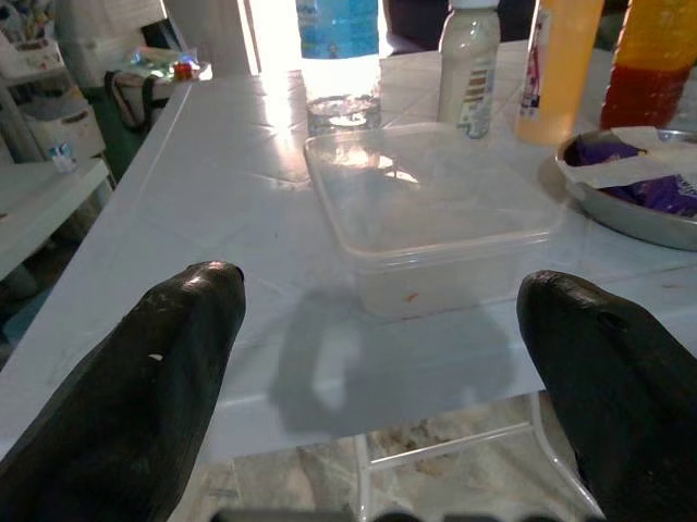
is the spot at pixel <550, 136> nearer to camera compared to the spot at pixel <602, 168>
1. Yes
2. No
2
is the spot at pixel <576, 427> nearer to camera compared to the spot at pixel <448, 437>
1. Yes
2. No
1
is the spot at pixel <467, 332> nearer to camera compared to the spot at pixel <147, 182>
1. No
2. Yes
2
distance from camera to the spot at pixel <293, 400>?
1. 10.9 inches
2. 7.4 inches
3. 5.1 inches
2
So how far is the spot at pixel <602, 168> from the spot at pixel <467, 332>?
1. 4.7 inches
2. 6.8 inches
2
